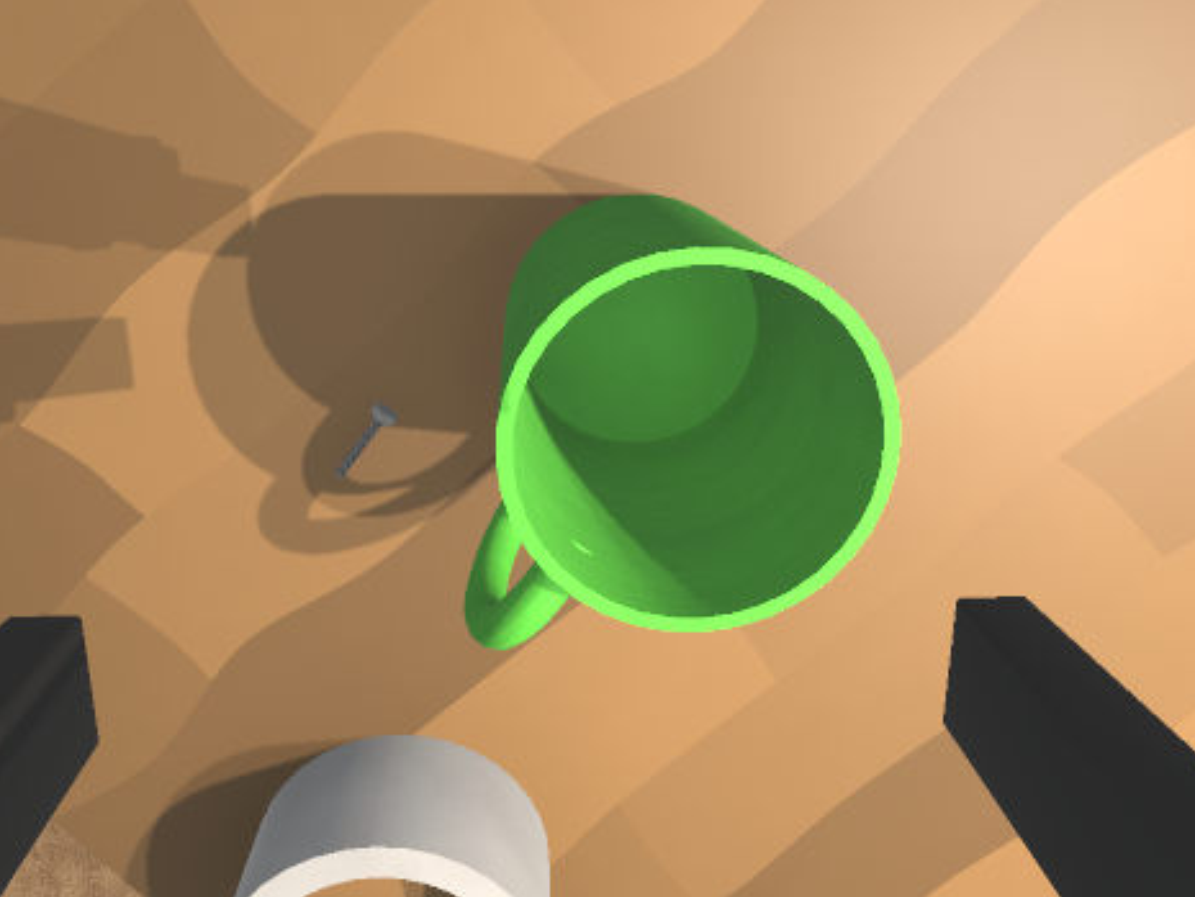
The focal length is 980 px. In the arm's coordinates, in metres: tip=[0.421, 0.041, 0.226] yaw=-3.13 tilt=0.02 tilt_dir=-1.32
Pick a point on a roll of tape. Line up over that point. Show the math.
Roll of tape: pixel (394, 831)
Where the gripper would land: (523, 312)
Offset right in the image ≈ -0.038 m
Offset up in the image ≈ -0.137 m
Image right, in the arm's axes = (cos(yaw), sin(yaw)) = (cos(-3.13), sin(-3.13)) = (-1.000, -0.012)
Image up, in the arm's axes = (-sin(yaw), cos(yaw)) = (0.012, -1.000)
Move = offset right × image right + offset up × image up = -0.038 × (-1.000, -0.012) + (-0.137) × (0.012, -1.000) = (0.036, 0.137) m
New position = tip + move = (0.421, 0.041) + (0.036, 0.137) = (0.457, 0.178) m
Length of the move = √(0.036² + 0.137²) = 0.142 m
Lined up before moving (within 0.02 m)? 0.142 ≥ 0.02, so no
